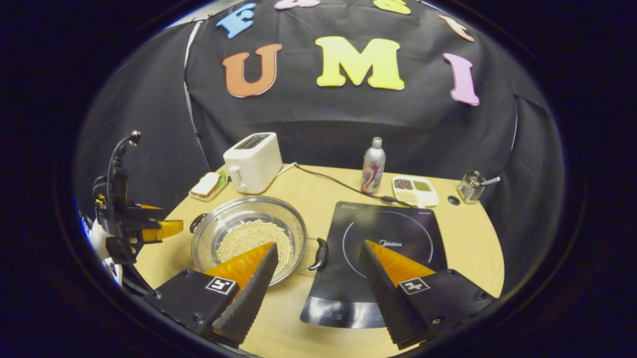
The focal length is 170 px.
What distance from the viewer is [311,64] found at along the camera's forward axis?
0.535 m

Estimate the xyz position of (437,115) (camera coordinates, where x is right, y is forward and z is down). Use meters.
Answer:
(0.506, 0.517, -0.311)

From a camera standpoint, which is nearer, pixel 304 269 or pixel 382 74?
pixel 304 269

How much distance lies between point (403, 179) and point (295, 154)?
49.6cm

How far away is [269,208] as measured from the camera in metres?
0.404

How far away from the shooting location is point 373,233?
12.83 inches

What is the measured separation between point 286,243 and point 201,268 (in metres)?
0.204

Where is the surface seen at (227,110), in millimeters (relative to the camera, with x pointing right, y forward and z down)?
(-466, 687, -403)

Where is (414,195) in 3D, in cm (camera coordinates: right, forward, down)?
(31.3, 47.5, 6.1)

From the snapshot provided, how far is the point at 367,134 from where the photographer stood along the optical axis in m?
0.661

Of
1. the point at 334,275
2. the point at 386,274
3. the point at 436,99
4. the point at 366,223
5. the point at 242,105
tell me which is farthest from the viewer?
the point at 242,105

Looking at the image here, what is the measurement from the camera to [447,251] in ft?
0.915

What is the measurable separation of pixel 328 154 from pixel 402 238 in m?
0.542

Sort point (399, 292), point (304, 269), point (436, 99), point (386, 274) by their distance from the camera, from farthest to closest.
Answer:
point (436, 99) → point (304, 269) → point (386, 274) → point (399, 292)

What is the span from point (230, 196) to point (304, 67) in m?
0.650

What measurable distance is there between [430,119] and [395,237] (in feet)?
1.891

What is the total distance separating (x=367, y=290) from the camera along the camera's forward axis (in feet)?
0.712

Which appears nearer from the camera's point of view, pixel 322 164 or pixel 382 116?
pixel 382 116

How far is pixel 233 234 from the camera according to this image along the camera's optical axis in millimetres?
351

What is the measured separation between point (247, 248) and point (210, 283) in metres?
0.303

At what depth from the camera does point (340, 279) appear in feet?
0.796

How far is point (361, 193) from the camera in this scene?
0.528 meters
